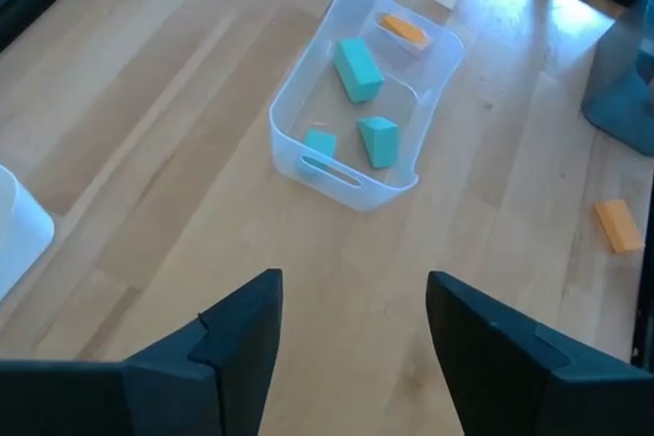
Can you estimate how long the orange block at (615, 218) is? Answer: I'd guess 6.0 cm.
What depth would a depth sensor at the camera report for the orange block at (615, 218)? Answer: The depth is 45.1 cm.
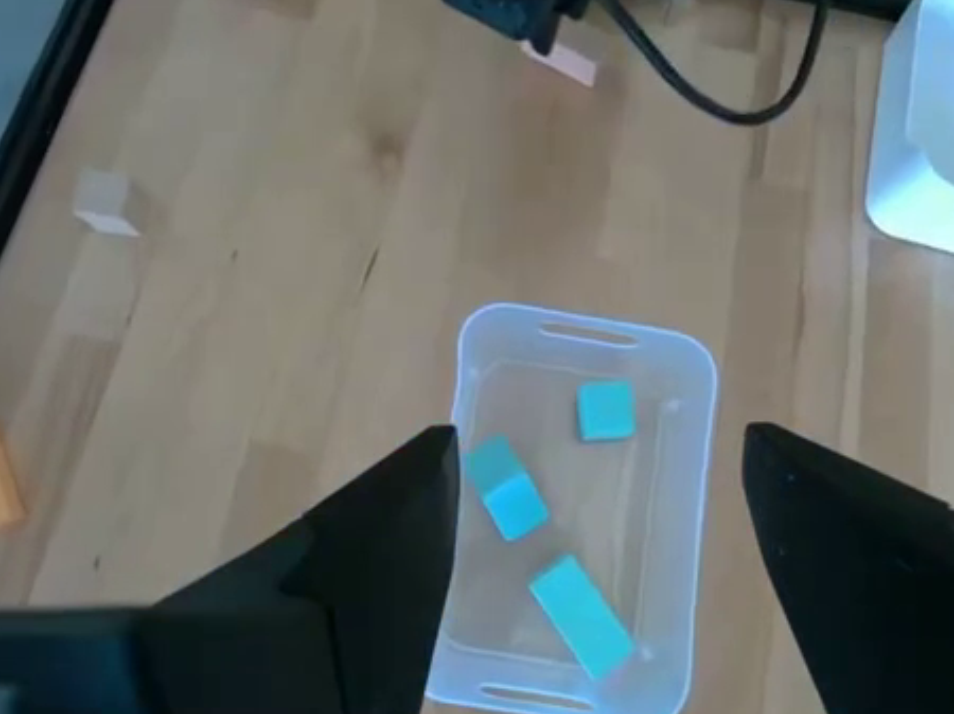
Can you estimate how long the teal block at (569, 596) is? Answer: I'd guess 6.1 cm.
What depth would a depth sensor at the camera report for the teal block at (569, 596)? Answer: The depth is 37.2 cm.
